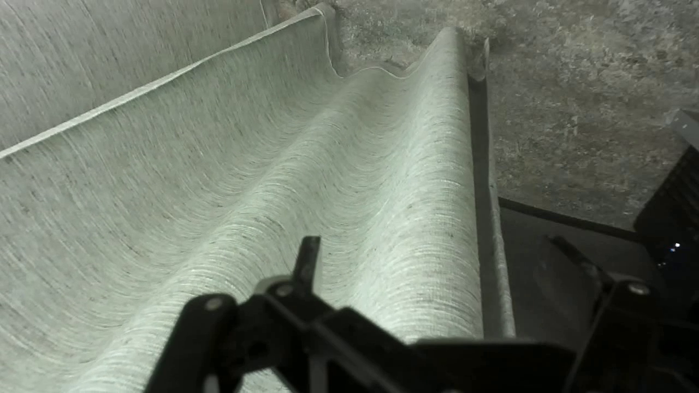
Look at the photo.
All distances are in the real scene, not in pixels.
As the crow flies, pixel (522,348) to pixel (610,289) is 0.043 metres.
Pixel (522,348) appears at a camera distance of 0.097 metres.
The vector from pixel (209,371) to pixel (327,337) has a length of 0.026 metres.
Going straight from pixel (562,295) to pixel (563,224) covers 1.297 metres.
